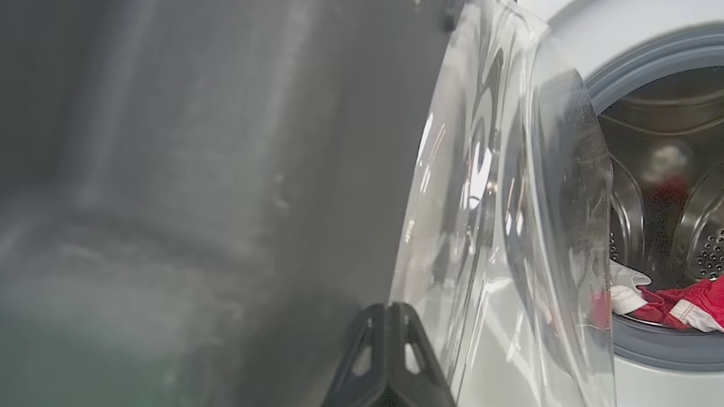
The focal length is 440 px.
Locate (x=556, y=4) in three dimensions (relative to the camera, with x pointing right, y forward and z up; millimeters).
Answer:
(172, 395, 174)

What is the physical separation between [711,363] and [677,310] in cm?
7.6

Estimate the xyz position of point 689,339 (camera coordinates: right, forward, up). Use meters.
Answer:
(0.365, 0.435, -0.149)

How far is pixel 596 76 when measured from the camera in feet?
1.365

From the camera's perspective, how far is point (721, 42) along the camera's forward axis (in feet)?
1.185

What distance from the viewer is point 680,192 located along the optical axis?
685 millimetres

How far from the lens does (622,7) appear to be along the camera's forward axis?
1.282 ft

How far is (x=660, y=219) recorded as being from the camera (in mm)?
709

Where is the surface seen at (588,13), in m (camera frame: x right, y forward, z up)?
(0.206, 0.404, 0.173)

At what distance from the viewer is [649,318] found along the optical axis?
19.28 inches

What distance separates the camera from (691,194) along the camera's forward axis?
678mm

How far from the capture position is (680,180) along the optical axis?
26.88 inches

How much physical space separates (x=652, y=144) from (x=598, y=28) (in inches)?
15.62

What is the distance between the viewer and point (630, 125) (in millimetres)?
711
